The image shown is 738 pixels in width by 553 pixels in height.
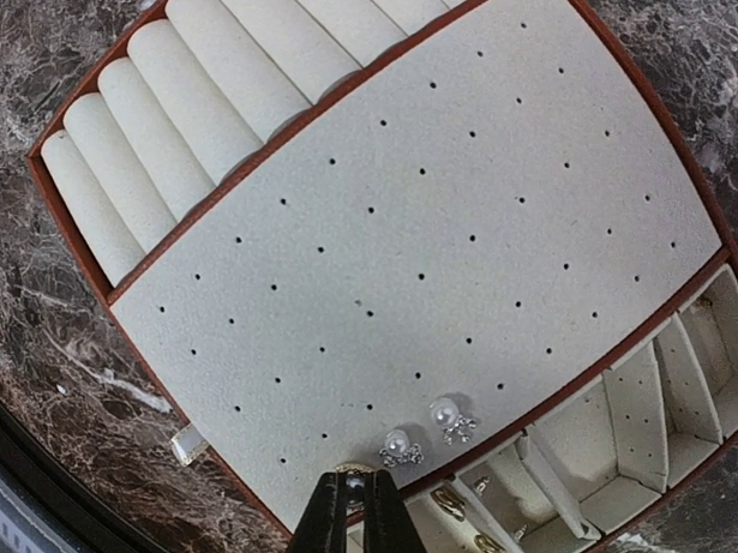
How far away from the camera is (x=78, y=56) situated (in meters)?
0.115

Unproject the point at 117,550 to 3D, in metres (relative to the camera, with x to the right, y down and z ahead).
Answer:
(-0.120, 0.133, 0.142)

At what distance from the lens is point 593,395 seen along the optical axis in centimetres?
11.1

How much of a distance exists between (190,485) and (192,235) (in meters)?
0.099

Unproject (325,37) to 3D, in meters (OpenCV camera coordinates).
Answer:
(-0.010, -0.058, 0.088)

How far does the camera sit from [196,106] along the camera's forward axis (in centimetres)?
9.3

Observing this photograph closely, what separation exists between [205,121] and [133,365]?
89 mm

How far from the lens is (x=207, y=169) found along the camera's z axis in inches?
3.74

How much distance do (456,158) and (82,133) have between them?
106 millimetres

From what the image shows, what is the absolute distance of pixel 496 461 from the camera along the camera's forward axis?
0.114 metres

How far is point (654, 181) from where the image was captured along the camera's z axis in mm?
84

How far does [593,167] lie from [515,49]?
3.3 centimetres

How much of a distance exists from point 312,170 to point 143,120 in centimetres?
5.2

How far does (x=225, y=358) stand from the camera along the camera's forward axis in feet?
0.322

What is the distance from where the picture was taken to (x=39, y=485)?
0.143 meters

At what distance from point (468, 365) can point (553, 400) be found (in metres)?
0.025

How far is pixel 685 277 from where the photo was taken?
0.280 ft

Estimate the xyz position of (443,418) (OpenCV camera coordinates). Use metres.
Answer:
(0.017, 0.032, 0.090)
